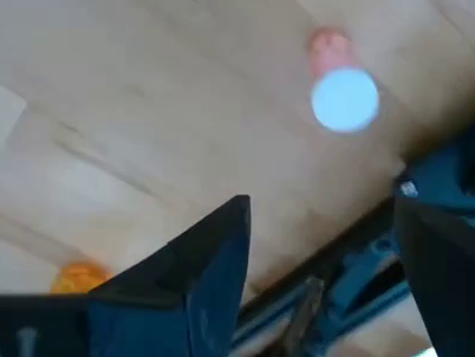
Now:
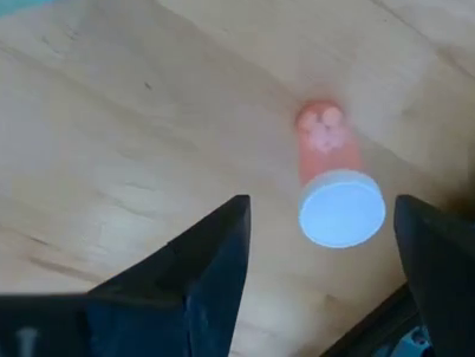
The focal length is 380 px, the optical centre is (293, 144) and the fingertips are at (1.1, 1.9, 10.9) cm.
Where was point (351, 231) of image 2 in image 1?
[351, 114]
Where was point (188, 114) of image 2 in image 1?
[218, 23]
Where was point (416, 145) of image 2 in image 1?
[402, 79]
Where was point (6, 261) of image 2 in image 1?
[36, 143]
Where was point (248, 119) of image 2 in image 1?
[269, 36]
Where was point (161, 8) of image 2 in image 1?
out of view
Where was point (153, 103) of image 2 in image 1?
[190, 9]
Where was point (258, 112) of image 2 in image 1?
[278, 30]
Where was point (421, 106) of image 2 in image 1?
[411, 46]
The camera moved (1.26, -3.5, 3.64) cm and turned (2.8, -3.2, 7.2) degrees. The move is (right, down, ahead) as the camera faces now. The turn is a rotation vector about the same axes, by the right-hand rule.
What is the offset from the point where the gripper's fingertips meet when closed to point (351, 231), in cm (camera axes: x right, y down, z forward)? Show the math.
In image 1: (351, 114)
Lens distortion: small
With the camera's turn undone = (351, 114) rotated by (-2.8, 3.2, -7.2) degrees = (370, 124)
Disparity in y = 124 - 231 = -107 px
Pixels from centre = 124 - 144 = -20 px
Depth = (focal length * move down - pixels from centre * move ahead) / disparity = (380 * (-3.5) - (-20) * 3.64) / (-107) = (-1330 - (-72.8)) / (-107) = -1257.2 / (-107) = 11.7 cm
Right of the camera = (x - centre x) * depth / focal length = (351 - 293) * 11.7 / 380 = 1.8 cm
Down from the camera = (y - centre y) * depth / focal length = (231 - 144) * 11.7 / 380 = 2.7 cm
From the fingertips = (right, down, depth) - fingertips = (1.8, 2.7, 11.7) - (1.1, 1.9, 10.9) = (0.7, 0.8, 0.8) cm
Is that point where the fingertips would close? maybe
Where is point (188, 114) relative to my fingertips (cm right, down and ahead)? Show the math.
In image 1: (218, 23)
Lens distortion: small
With the camera's turn undone = (218, 23) rotated by (-2.8, 3.2, -7.2) degrees = (228, 53)
Disparity in y = 53 - 114 = -61 px
Pixels from centre = 53 - 144 = -91 px
Depth = (focal length * move down - pixels from centre * move ahead) / disparity = (380 * (-3.5) - (-91) * 3.64) / (-61) = (-1330 - (-331.24)) / (-61) = -998.76 / (-61) = 16.4 cm
Right of the camera = (x - centre x) * depth / focal length = (188 - 293) * 16.4 / 380 = -4.5 cm
Down from the camera = (y - centre y) * depth / focal length = (114 - 144) * 16.4 / 380 = -1.3 cm
From the fingertips = (right, down, depth) - fingertips = (-4.5, -1.3, 16.4) - (1.1, 1.9, 10.9) = (-5.6, -3.2, 5.5) cm
Is that point where the fingertips would close? no
